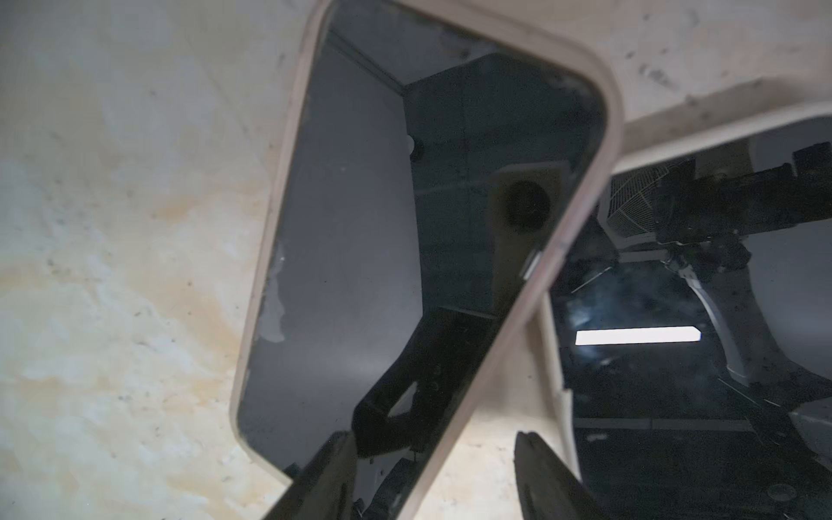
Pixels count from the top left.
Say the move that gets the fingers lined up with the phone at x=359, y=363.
left 2.2 centimetres; up 1.7 centimetres
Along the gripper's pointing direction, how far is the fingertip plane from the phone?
1.4 centimetres
